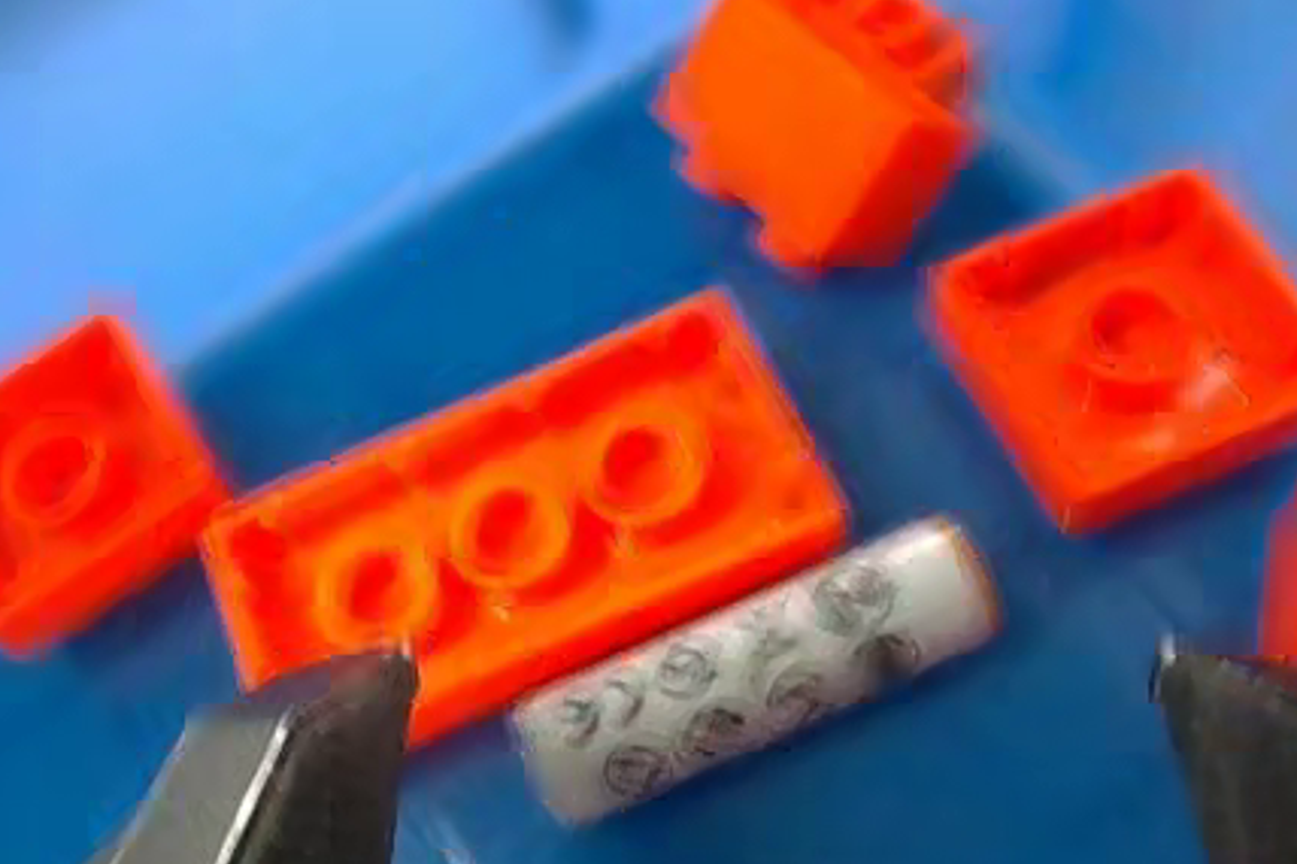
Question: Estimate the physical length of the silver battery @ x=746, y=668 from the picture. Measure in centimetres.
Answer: Roughly 5.2 centimetres

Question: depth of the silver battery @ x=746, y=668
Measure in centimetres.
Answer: Roughly 12.3 centimetres

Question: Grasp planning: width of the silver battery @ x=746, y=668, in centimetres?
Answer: Roughly 1.5 centimetres

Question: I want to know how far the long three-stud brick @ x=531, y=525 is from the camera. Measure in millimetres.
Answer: Roughly 133 millimetres

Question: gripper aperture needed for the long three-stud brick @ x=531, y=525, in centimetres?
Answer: Roughly 3.2 centimetres

